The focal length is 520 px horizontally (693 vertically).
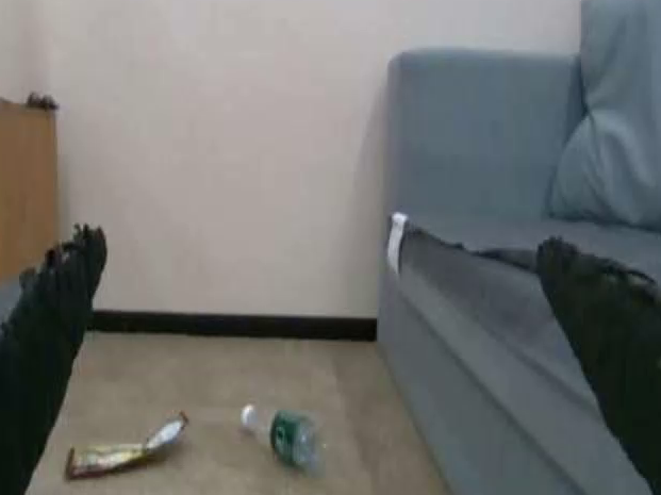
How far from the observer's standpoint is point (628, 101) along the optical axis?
3.760 feet

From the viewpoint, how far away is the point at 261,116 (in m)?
1.37

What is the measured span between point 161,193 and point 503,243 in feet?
3.01

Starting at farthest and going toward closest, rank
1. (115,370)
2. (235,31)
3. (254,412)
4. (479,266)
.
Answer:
(235,31)
(115,370)
(254,412)
(479,266)

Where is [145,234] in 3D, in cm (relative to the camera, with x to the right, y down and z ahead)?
(-49.9, -2.5, 134.9)

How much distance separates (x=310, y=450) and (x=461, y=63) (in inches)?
31.29

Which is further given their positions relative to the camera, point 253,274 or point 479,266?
point 253,274

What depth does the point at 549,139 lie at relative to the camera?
129.7 centimetres

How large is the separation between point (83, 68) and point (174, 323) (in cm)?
55.8

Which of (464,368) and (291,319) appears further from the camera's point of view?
(291,319)

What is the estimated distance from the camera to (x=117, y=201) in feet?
4.36

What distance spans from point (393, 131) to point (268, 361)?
0.53 metres

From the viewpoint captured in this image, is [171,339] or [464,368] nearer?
[464,368]

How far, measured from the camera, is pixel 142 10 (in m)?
1.30

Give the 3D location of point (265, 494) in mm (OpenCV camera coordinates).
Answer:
(-105, 296, 819)

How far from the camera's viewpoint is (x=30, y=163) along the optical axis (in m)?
1.07

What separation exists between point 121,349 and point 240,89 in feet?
1.93

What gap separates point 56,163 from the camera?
1.22 meters

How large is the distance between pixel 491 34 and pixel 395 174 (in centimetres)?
41.3

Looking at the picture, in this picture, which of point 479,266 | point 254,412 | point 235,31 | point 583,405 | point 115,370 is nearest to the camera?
point 583,405

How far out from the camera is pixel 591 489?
46.9cm

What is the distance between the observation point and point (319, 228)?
142.5cm

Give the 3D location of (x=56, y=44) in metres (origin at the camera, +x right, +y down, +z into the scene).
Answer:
(-0.709, -0.396, 1.272)
